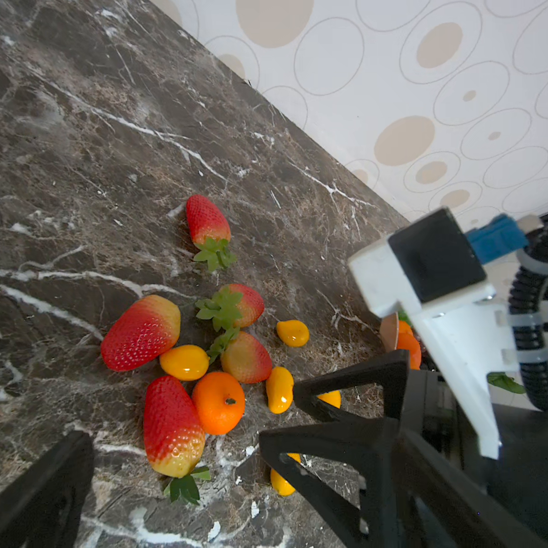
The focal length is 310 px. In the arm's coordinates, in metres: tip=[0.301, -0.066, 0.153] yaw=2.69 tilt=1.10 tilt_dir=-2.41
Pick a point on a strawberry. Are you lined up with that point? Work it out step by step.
Strawberry: pixel (145, 332)
Where the gripper would land if it went straight down: (99, 453)
Offset right in the image ≈ 0.008 m
Offset up in the image ≈ 0.068 m
Image right, in the arm's axes = (cos(yaw), sin(yaw)) = (cos(2.69), sin(2.69)) = (-0.900, 0.436)
Image up, in the arm's axes = (-sin(yaw), cos(yaw)) = (-0.436, -0.900)
Move = offset right × image right + offset up × image up = 0.008 × (-0.900, 0.436) + 0.068 × (-0.436, -0.900) = (-0.037, -0.058) m
New position = tip + move = (0.301, -0.066) + (-0.037, -0.058) = (0.264, -0.124) m
Length of the move = √((-0.037)² + (-0.058)²) = 0.069 m
Lined up (within 0.02 m)? 0.069 ≥ 0.02, so no
